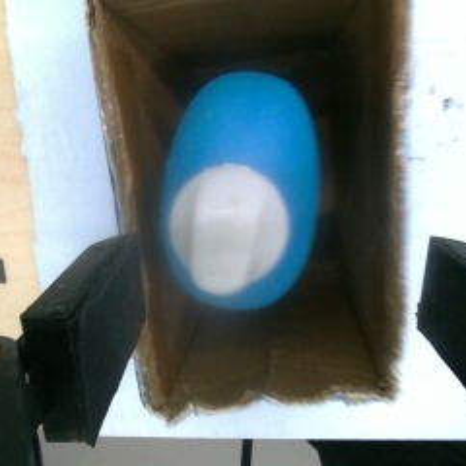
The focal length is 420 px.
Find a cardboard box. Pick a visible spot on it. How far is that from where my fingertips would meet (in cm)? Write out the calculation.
Where the fingertips would meet: pixel (275, 261), depth ~ 11.4 cm
Cardboard box: pixel (309, 352), depth ~ 18.3 cm
Ahead = object depth - fingertip depth = 18.3 - 11.4 = 6.9 cm
Right of the fingertips ~ 2.1 cm
Down from the fingertips ~ 4.4 cm
Distance = sqrt(ahead**2 + right**2 + down**2) = sqrt(6.9**2 + 2.1**2 + 4.4**2) = 8.4 cm
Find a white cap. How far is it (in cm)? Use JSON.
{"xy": [228, 210], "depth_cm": 11.2}
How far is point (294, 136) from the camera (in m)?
0.14
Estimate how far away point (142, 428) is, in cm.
35.7
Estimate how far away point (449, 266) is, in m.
0.09
